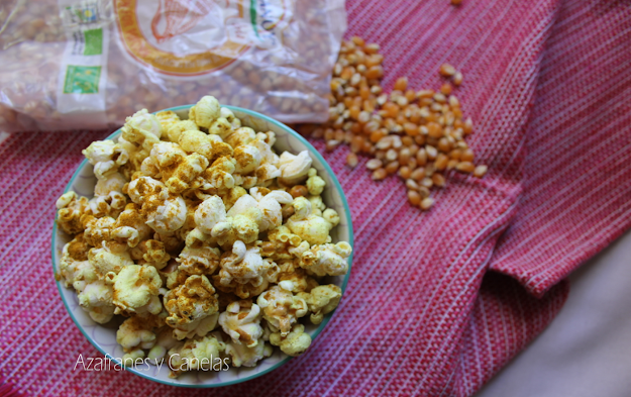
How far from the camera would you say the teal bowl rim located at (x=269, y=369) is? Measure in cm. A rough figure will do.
28 centimeters
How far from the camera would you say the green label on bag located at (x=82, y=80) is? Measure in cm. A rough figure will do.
35 centimeters
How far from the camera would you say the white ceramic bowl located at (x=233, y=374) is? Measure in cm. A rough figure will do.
29 centimeters
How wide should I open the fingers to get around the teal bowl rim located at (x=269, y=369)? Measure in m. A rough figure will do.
0.15 meters
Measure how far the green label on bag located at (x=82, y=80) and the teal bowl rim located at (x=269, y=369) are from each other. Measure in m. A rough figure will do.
0.20 meters
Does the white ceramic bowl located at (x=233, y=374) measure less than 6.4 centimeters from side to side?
No
